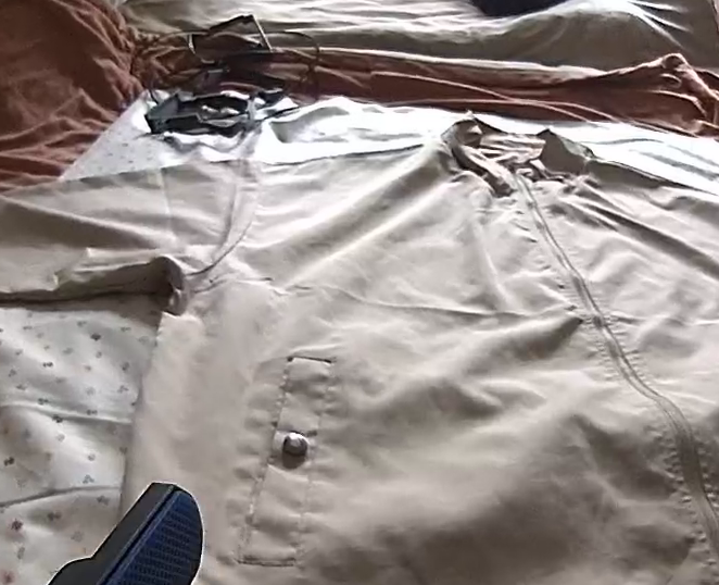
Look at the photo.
> Give the 3D distance separating the point at (480,428) and the point at (351,142). (in centimeters)
Around 54.3 centimeters.
> Please tell me the depth of the point at (273,283) as seen from the camera. (in centimeters)
Around 51.1 centimeters.
> What is the depth value of the point at (266,378) (centimeters)?
Around 40.4 centimeters.
> ok so the point at (675,240) and the point at (633,139), which one is further away from the camera in this shot
The point at (633,139).
> Estimate the camera's range to the point at (480,428). (in centimeters)
Around 36.8 centimeters.
> Could you estimate how far the point at (290,250) is from the camera (centimeters)?
Around 56.2 centimeters.
